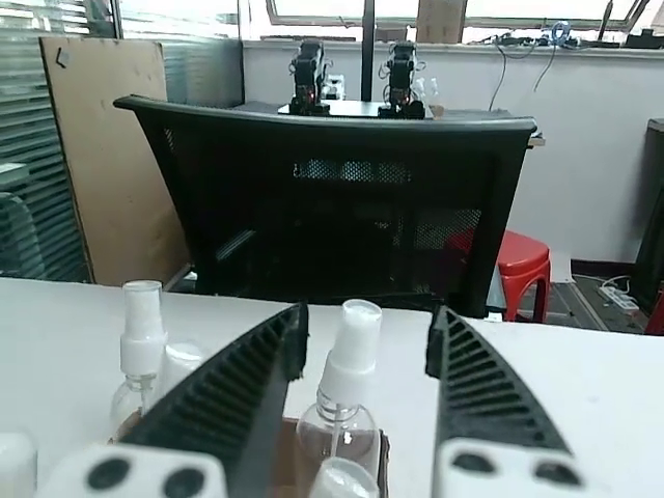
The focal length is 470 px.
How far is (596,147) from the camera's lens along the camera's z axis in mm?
2071

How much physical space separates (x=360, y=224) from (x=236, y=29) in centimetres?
180.2

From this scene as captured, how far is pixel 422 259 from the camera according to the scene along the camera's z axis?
675mm

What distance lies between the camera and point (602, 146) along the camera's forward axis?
2.07 meters

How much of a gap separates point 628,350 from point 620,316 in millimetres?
1815

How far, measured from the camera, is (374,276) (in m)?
0.70

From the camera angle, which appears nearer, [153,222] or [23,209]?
[23,209]

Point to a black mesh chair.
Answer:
[332,198]

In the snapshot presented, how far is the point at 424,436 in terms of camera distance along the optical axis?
0.35 meters

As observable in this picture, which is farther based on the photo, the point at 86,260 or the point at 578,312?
the point at 578,312

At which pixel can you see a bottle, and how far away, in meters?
[342, 406], 0.223 meters

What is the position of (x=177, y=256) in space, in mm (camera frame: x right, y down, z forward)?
(-613, 26, 1758)

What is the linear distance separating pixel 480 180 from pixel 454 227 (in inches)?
3.58

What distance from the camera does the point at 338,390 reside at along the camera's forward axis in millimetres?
219

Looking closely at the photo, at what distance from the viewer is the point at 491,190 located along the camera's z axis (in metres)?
0.56

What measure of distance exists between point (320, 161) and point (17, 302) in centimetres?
37.6

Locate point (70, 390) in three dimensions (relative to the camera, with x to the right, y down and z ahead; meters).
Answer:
(-0.225, 0.117, 0.390)

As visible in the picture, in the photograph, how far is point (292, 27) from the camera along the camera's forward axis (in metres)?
2.18

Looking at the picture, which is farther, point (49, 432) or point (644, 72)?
point (644, 72)
